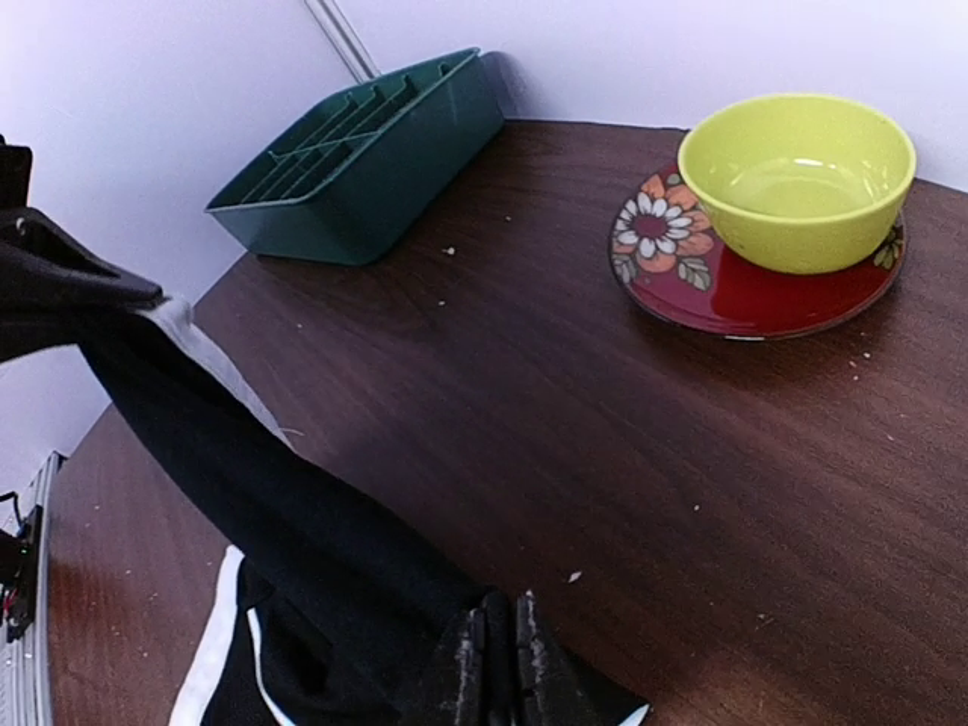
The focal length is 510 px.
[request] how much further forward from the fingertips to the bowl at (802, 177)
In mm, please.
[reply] 182mm
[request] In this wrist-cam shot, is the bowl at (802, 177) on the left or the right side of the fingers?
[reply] right
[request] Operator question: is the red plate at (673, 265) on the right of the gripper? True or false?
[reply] true
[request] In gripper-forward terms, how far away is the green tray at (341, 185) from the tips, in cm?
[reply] 30.6cm
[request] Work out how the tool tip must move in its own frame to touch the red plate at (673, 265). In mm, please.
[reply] right by 92mm / up by 31mm / forward by 188mm
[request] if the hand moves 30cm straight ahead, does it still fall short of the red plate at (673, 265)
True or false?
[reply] false
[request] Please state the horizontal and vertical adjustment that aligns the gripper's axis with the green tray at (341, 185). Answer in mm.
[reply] left by 112mm / up by 64mm
